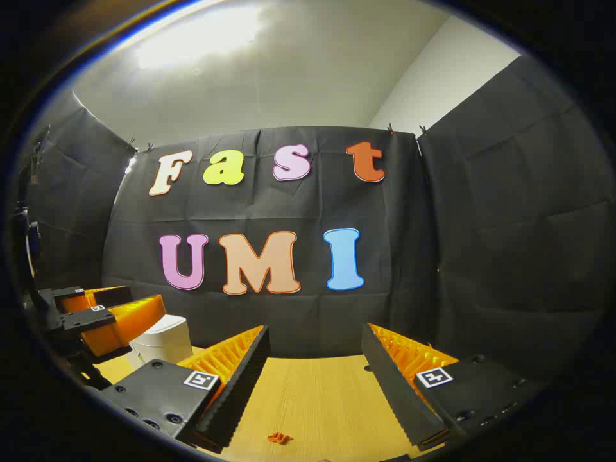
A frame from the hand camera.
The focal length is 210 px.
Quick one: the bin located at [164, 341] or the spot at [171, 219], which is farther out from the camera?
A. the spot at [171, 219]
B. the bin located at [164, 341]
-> A
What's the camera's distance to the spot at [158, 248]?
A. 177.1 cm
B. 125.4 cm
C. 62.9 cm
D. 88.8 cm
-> D
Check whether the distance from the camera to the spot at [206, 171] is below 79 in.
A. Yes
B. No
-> A
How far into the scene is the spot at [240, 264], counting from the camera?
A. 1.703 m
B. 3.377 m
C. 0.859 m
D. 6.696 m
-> C
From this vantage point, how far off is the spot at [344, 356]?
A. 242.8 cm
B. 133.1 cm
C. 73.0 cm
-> C
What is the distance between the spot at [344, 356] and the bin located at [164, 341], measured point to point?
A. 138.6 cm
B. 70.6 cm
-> B
